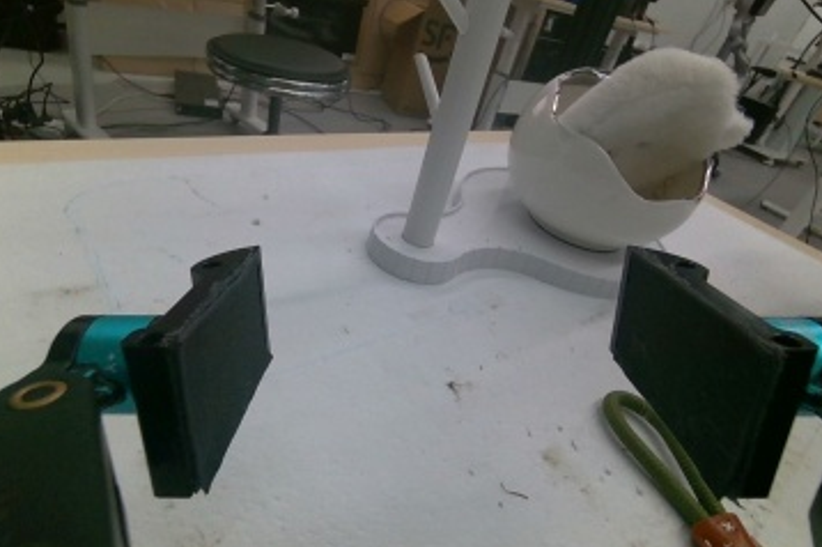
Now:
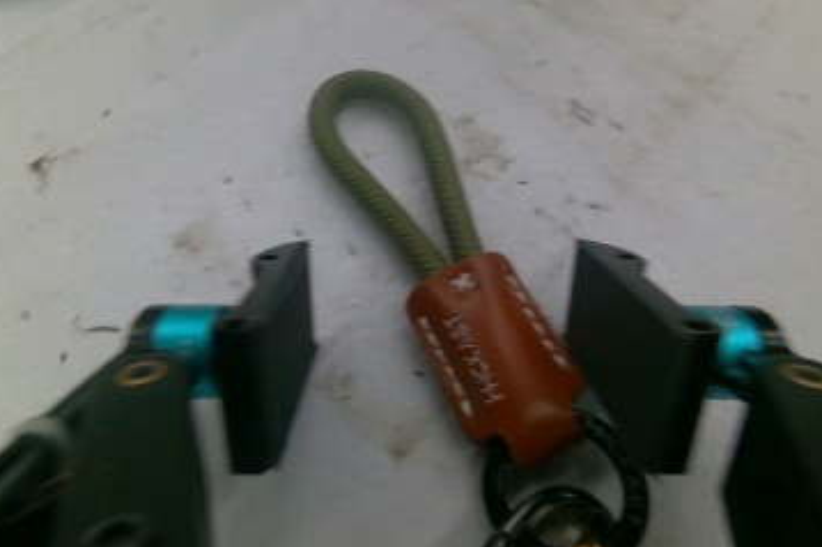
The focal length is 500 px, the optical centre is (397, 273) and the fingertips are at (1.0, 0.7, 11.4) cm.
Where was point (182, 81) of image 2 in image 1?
[518, 363]
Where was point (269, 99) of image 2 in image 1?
[568, 389]
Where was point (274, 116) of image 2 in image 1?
[574, 400]
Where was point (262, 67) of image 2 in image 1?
[558, 369]
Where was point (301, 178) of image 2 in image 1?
[601, 440]
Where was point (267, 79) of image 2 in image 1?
[563, 376]
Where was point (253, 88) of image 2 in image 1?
[557, 379]
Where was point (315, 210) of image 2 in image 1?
[614, 462]
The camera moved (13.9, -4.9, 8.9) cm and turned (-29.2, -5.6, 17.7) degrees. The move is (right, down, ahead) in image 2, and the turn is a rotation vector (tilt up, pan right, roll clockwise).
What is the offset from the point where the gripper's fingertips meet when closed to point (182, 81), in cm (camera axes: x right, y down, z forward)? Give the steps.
Match in image 1: (518, 363)
Lens distortion: small
Without the rotation = (518, 363) rotated by (29.2, 5.6, -17.7) degrees = (562, 49)
Disparity in x = 562 - 182 = 380 px
Pixels from centre = 562 - 397 = 165 px
Depth = (focal length × move right - pixels from centre × move ahead) / disparity = (500 × 13.9 - 165 × 8.9) / 380 = (6950 - 1468.5) / 380 = 5481.5 / 380 = 14.4 cm
Right of the camera = (x - centre x) × depth / focal length = (182 - 397) × 14.4 / 500 = -6.2 cm
Down from the camera = (y - centre y) × depth / focal length = (81 - 273) × 14.4 / 500 = -5.5 cm
Offset = (right, down, depth) - fingertips = (-6.2, -5.5, 14.4) - (1.0, 0.7, 11.4) = (-7.2, -6.2, 3.0) cm
If I closed now, would that point be between the fingertips? no
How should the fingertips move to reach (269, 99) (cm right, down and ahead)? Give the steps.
Match in image 1: (568, 389)
Lens distortion: small
Without the rotation = (568, 389) rotated by (29.2, 5.6, -17.7) degrees = (622, 59)
Disparity in x = 622 - 269 = 353 px
Pixels from centre = 622 - 397 = 225 px
Depth = (focal length × move right - pixels from centre × move ahead) / disparity = (500 × 13.9 - 225 × 8.9) / 353 = (6950 - 2002.5) / 353 = 4947.5 / 353 = 14.0 cm
Right of the camera = (x - centre x) × depth / focal length = (269 - 397) × 14.0 / 500 = -3.6 cm
Down from the camera = (y - centre y) × depth / focal length = (99 - 273) × 14.0 / 500 = -4.9 cm
Offset = (right, down, depth) - fingertips = (-3.6, -4.9, 14.0) - (1.0, 0.7, 11.4) = (-4.6, -5.6, 2.6) cm
If I closed now, would that point be between the fingertips? no
